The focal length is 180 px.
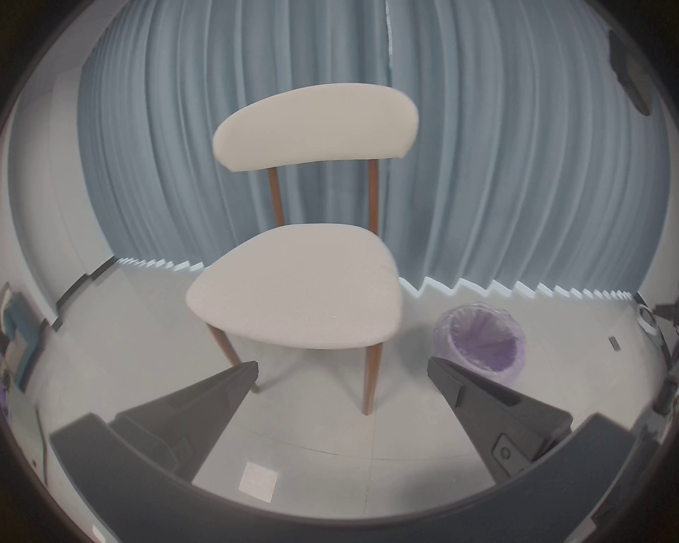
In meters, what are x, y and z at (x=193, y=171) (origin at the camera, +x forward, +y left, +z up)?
(0.722, 0.753, 0.523)

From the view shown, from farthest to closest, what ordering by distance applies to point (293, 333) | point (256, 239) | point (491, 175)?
1. point (491, 175)
2. point (256, 239)
3. point (293, 333)

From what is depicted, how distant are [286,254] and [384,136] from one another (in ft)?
1.05

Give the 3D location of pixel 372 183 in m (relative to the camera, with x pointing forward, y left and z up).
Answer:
(0.472, -0.092, 0.244)

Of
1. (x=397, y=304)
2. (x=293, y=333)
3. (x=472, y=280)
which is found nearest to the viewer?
(x=293, y=333)

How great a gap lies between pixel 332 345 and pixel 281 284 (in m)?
0.14

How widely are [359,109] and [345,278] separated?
1.106 ft

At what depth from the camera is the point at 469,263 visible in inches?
33.21

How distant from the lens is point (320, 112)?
1.034 feet

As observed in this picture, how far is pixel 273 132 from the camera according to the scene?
0.35m

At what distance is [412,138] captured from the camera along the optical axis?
0.30 meters

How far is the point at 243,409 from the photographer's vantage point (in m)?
0.47

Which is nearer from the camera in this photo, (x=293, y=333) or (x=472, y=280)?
(x=293, y=333)

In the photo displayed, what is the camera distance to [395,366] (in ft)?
1.95

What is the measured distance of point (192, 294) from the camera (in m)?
0.28

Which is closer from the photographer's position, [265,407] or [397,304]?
[397,304]

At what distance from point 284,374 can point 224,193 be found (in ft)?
2.76

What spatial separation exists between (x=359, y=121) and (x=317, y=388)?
0.74 m

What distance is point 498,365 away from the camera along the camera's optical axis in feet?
1.12

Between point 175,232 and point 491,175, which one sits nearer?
point 491,175

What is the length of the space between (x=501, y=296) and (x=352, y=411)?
95.7 centimetres

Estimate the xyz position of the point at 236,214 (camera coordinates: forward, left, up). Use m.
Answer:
(0.829, 0.513, 0.292)

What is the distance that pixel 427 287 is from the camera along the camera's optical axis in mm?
917
